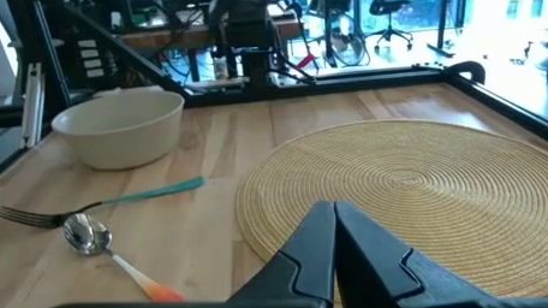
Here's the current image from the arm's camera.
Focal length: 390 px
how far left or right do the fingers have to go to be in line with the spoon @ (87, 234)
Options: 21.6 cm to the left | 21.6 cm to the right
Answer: 21.6 cm to the left
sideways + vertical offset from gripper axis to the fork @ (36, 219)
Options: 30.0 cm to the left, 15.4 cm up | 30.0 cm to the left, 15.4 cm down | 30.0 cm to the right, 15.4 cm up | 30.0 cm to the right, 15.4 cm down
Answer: 30.0 cm to the left, 15.4 cm down
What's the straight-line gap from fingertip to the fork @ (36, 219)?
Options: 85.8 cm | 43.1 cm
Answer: 43.1 cm
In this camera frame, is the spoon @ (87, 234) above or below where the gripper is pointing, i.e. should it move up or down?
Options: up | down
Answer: down
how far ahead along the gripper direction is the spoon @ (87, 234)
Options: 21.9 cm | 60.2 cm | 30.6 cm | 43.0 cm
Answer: 21.9 cm
